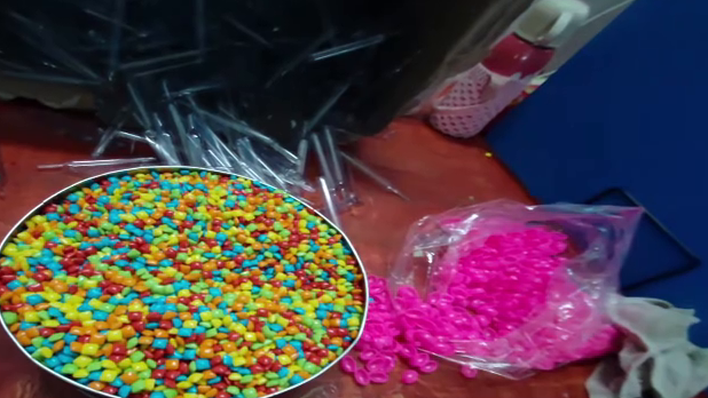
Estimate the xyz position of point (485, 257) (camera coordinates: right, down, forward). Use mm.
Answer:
(139, 89, 444)

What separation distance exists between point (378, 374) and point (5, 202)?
405mm

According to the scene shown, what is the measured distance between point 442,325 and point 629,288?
27.2 cm

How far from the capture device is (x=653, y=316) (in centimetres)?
41.9

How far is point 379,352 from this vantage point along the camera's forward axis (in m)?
0.305

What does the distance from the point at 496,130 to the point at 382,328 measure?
1.761 feet

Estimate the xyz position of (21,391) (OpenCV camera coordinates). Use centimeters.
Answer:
(-21.9, 16.4, 15.7)

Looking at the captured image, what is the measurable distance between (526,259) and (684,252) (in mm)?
171

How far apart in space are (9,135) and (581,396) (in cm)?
68.6

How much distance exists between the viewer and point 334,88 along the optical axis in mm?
555

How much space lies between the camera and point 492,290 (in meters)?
0.427

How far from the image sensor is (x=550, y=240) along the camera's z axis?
0.477 meters

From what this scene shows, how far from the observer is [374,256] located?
422mm

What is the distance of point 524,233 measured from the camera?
18.88 inches

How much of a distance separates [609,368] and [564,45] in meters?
0.543

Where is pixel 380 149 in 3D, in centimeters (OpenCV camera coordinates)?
(3.0, -8.7, 62.2)

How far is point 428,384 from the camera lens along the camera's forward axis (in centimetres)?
30.6

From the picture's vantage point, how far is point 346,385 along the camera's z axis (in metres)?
0.271
